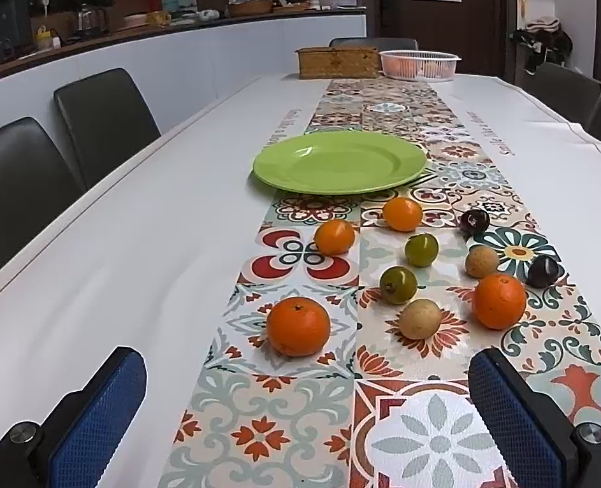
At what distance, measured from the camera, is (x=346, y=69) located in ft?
3.738

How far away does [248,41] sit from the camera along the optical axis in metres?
2.011

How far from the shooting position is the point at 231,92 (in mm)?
1093

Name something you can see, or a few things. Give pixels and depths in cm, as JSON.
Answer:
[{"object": "woven box", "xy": [339, 62], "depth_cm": 113.4}, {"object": "long table", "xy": [159, 240], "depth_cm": 39.1}, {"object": "white ribbed plastic basket", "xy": [419, 65], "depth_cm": 107.8}, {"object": "glossy runner", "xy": [287, 418], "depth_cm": 20.8}]

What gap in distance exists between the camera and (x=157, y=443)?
0.196 metres

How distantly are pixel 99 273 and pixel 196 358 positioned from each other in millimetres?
166

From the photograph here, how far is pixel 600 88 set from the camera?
2.023 ft

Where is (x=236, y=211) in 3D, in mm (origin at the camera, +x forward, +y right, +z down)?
(431, -72, -36)

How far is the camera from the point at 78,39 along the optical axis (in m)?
1.376

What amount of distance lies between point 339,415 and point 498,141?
55.6 cm

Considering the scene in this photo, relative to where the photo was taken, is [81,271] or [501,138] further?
[501,138]

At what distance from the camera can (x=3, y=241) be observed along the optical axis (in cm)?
66.9

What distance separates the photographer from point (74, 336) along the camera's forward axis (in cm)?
27.3

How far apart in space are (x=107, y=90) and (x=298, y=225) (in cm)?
106.4

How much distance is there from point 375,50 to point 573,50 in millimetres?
1545

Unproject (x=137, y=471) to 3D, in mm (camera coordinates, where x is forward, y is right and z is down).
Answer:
(179, -91, 127)

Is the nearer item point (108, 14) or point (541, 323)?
point (541, 323)

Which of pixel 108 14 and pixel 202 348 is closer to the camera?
pixel 202 348
